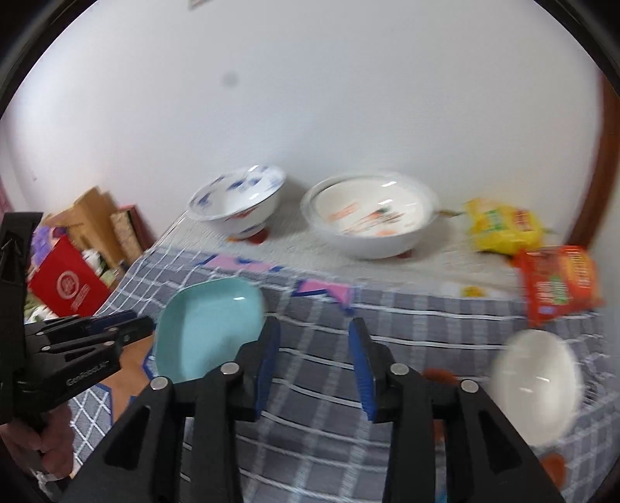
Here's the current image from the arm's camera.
Let me know the depth of the spot at pixel (244,158). Answer in m.
0.451

What distance separates the spot at pixel (244,158) from the spot at pixel (138,330)? Answer in m.
0.408

Is the spot at pixel (138,330) more than 0.3 meters from where the picture was taken? (yes/no)
no

how far is the spot at pixel (234,84) from the spot at pixel (238,372) in real life
Answer in m.
0.483

